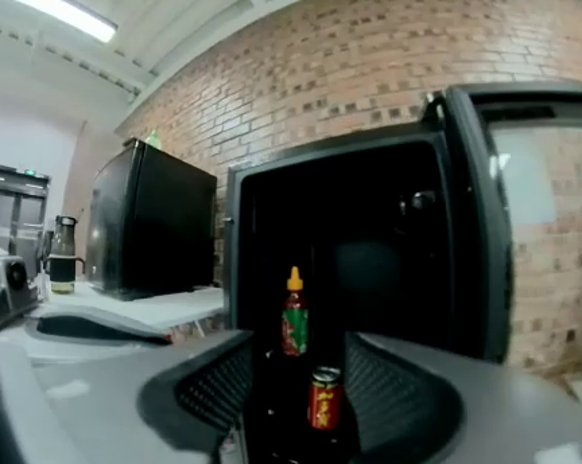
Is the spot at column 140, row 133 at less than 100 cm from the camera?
no
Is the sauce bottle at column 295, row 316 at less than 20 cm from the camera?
no
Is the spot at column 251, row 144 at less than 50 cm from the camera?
no
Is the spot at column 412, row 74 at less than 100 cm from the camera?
yes
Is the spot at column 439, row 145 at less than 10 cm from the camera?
no
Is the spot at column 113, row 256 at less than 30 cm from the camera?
no
